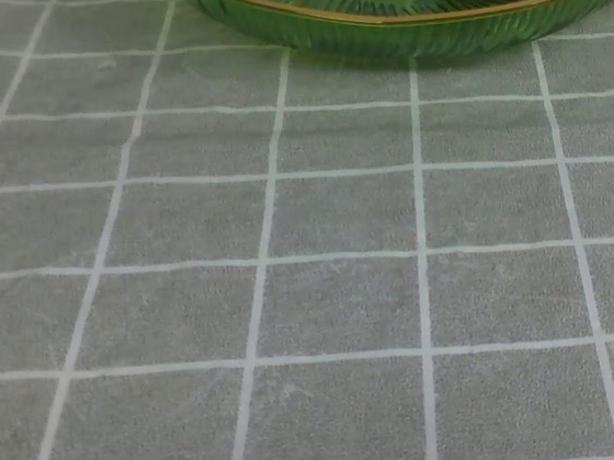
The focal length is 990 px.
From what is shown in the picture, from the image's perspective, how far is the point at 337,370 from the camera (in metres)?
0.268

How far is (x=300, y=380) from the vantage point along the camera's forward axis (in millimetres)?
267

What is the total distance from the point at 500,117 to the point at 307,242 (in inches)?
3.41

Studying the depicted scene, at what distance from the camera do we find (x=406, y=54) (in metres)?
0.354

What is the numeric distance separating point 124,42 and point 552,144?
172 millimetres

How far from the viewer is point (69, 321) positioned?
0.963ft

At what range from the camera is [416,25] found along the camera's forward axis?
334mm

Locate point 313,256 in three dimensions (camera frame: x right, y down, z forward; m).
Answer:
(0.002, 0.008, 0.301)

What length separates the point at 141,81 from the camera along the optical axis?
1.238 feet

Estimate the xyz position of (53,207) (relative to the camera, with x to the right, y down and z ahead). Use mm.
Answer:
(-78, -7, 330)

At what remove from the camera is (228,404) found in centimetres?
26.5

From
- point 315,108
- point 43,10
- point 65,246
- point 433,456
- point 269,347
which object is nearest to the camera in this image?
point 433,456

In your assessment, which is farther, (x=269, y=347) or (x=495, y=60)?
(x=495, y=60)

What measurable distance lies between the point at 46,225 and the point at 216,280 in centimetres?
6.2

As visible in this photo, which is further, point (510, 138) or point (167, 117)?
point (167, 117)

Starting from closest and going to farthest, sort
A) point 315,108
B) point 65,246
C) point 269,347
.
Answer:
point 269,347, point 65,246, point 315,108

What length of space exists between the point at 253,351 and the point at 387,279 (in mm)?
44

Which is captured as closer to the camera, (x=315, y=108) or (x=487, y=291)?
(x=487, y=291)

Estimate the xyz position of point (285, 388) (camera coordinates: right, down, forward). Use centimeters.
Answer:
(-0.5, 4.2, 26.6)

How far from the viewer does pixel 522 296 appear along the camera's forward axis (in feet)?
0.915

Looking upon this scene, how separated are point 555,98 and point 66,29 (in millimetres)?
193

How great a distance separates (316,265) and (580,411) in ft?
0.299

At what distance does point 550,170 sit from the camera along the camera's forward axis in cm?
31.7
